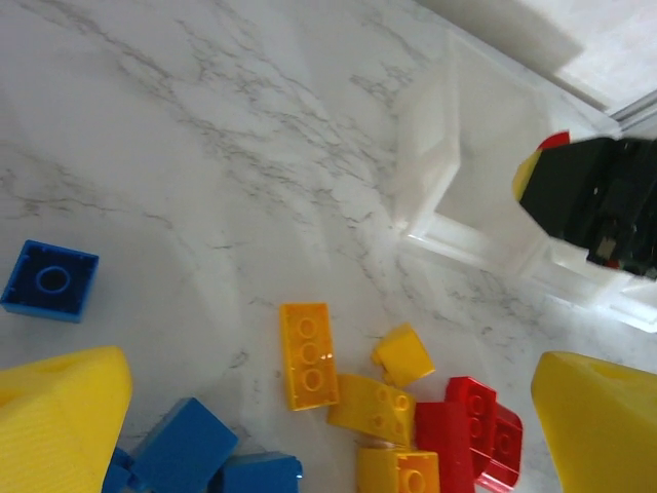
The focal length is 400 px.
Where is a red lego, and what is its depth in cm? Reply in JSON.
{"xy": [441, 421], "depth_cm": 26.8}
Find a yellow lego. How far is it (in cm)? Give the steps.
Location: (311, 377)
Edges: (303, 304), (314, 407)
Span in the image = sqrt((314 - 303)**2 + (407 - 304)**2) = 104 px
Physical span ~ 6.3 cm
Depth = focal length * physical span / span in the image = 400 * 6.3 / 104 = 24.2 cm
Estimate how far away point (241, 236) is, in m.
0.27
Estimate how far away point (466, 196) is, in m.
0.40
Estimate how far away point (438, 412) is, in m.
0.27
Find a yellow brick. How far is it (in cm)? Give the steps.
Location: (404, 359)
Edges: (384, 367), (422, 345)
Span in the image = sqrt((422 - 384)**2 + (367 - 345)**2) = 44 px
Physical span ~ 3.0 cm
Depth = focal length * physical span / span in the image = 400 * 3.0 / 44 = 27.3 cm
